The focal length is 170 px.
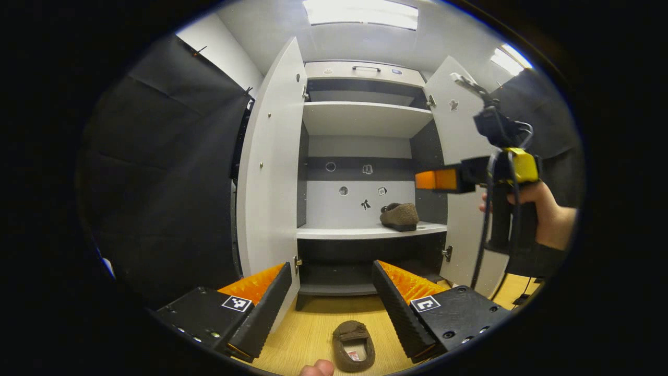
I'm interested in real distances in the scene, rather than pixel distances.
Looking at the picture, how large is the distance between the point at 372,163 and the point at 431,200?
0.31m

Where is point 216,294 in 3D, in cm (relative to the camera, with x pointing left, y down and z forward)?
(7.6, 7.7, 6.6)

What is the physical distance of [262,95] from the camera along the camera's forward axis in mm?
204

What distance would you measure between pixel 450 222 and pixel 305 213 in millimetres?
533

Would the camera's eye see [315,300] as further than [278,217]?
Yes

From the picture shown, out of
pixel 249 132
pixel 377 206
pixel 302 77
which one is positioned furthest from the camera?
pixel 377 206

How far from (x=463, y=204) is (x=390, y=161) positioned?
41.4 cm

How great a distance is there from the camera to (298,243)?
456mm

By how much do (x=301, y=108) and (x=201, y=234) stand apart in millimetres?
808

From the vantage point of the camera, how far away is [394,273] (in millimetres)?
121

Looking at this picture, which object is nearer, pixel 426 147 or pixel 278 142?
pixel 278 142

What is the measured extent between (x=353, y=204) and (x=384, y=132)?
0.39 metres

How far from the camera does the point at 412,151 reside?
2.295 feet

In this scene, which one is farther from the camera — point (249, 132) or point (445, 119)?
point (445, 119)

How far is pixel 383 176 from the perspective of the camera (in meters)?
0.70

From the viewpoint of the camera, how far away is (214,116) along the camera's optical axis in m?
0.73

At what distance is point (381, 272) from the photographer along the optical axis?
125 mm

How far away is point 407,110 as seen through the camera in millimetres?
481

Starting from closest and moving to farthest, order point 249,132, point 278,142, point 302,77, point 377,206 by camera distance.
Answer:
point 249,132 < point 278,142 < point 302,77 < point 377,206

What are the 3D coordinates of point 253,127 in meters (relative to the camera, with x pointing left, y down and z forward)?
(0.109, -0.097, 0.195)

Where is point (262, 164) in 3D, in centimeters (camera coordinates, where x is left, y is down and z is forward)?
(10.6, -4.3, 22.9)

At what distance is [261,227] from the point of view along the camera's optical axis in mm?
224

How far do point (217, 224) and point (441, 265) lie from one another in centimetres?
103.6
